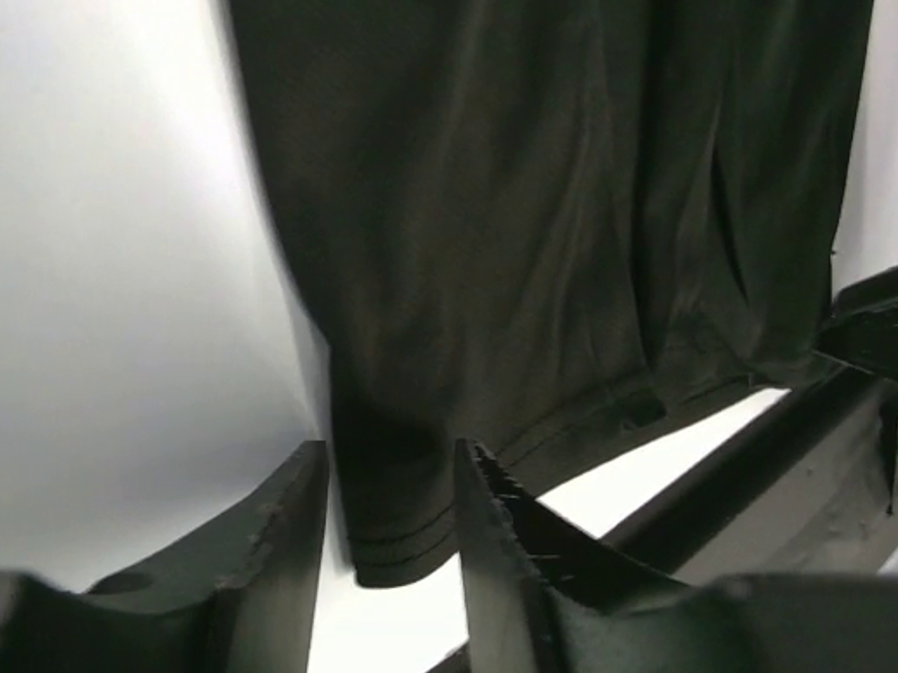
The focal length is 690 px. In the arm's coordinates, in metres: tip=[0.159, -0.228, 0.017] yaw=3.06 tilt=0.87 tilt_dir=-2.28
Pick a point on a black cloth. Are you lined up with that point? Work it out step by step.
Black cloth: pixel (552, 172)
Where the gripper would land if lowered straight down: (372, 451)
Error right in the picture ≈ 0.041 m
Error up in the picture ≈ 0.060 m
Picture right, in the arm's axes = (cos(yaw), sin(yaw)) = (cos(3.06), sin(3.06)) = (-0.997, 0.082)
Picture up, in the arm's axes = (-sin(yaw), cos(yaw)) = (-0.082, -0.997)
Move = error right × picture right + error up × picture up = 0.041 × (-0.997, 0.082) + 0.060 × (-0.082, -0.997) = (-0.046, -0.056) m
Target = tip + move = (0.159, -0.228) + (-0.046, -0.056) = (0.113, -0.284) m
Distance to move = √((-0.046)² + (-0.056)²) = 0.072 m
Lined up (within 0.02 m)? 0.072 ≥ 0.02, so no
